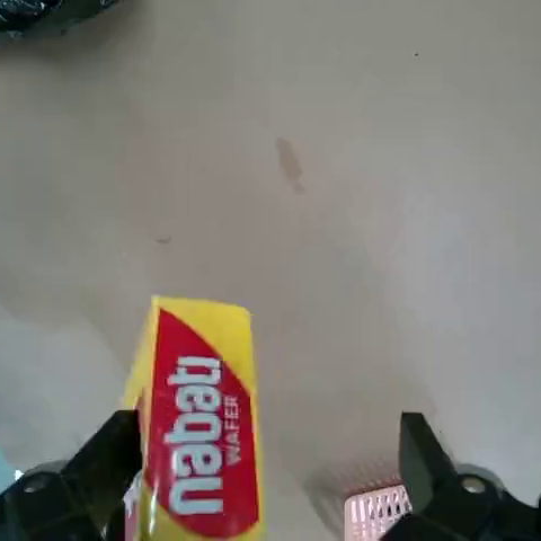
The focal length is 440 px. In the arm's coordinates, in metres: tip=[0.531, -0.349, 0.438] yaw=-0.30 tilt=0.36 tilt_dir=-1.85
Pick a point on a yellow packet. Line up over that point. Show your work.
Yellow packet: at (191, 388)
Where the gripper would land: (292, 153)
Error right in the image ≈ -0.022 m
Error up in the image ≈ 0.029 m (measured in the arm's xy plane; from this camera angle, the point appears below the landing spot)
Image right, in the arm's axes = (cos(yaw), sin(yaw)) = (cos(-0.30), sin(-0.30)) = (0.955, -0.296)
Image up, in the arm's axes = (-sin(yaw), cos(yaw)) = (0.296, 0.955)
Move = error right × image right + error up × image up = -0.022 × (0.955, -0.296) + 0.029 × (0.296, 0.955) = (-0.012, 0.034) m
Goal = tip + move = (0.531, -0.349) + (-0.012, 0.034) = (0.519, -0.315) m
Length of the move = √((-0.012)² + 0.034²) = 0.036 m
Lined up before moving (within 0.02 m)? 0.036 ≥ 0.02, so no
